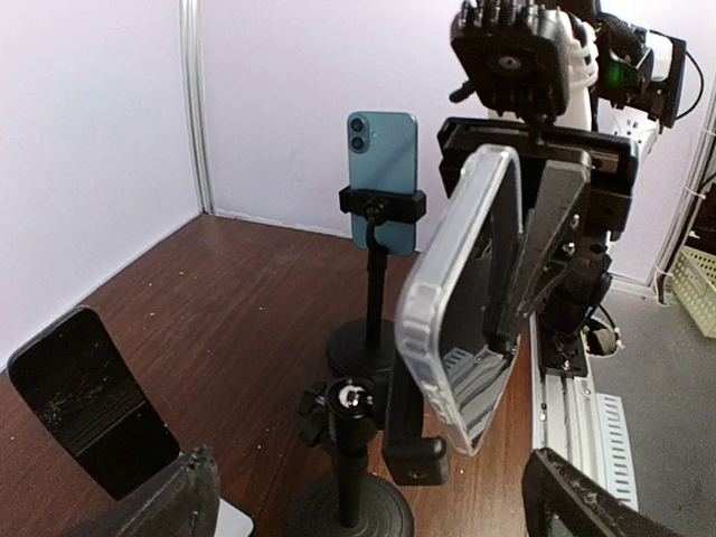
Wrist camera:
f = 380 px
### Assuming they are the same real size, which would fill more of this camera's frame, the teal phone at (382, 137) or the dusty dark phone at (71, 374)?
the dusty dark phone

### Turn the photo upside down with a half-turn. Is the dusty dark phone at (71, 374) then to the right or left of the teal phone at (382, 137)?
right

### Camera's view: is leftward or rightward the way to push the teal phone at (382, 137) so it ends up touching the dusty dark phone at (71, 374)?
leftward

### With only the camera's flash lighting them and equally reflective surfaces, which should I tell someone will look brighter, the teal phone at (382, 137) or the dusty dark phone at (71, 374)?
the dusty dark phone

